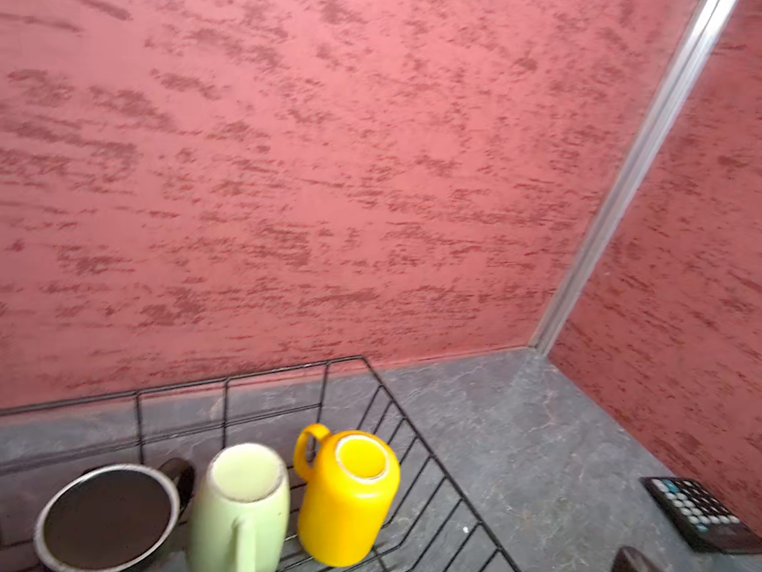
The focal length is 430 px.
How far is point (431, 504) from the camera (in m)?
0.533
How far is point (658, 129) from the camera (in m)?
0.765
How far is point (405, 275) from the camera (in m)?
0.665
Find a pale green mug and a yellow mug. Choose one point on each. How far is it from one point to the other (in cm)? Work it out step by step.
Pale green mug: at (241, 509), depth: about 31.1 cm
Yellow mug: at (350, 480), depth: about 36.8 cm
Offset across the image: about 7.4 cm
Depth offset = 36.8 - 31.1 = 5.7 cm
Distance = sqrt(offset across the image^2 + depth offset^2) = sqrt(7.4^2 + 5.7^2) = 9.3 cm
